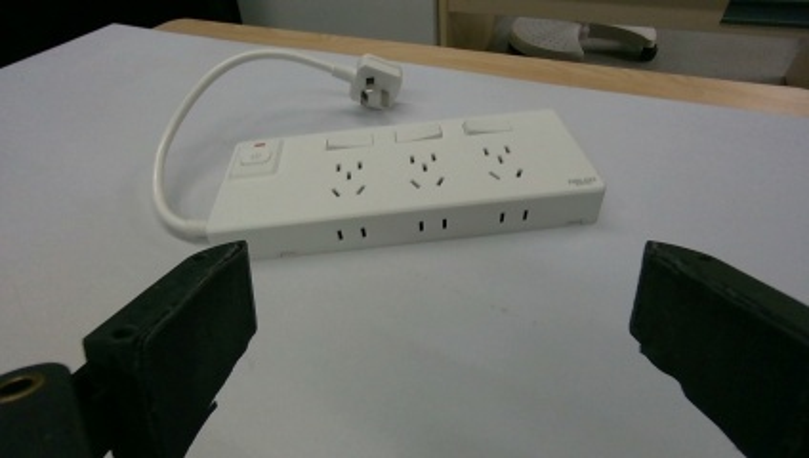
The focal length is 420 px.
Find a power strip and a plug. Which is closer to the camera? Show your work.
Power strip: at (350, 189), depth ≈ 23.0 cm
Plug: at (378, 79), depth ≈ 31.9 cm
Comparison: 23.0 < 31.9
Closer: power strip
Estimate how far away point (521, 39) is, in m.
1.763
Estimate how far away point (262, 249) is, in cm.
22.5
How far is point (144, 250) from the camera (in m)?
0.243
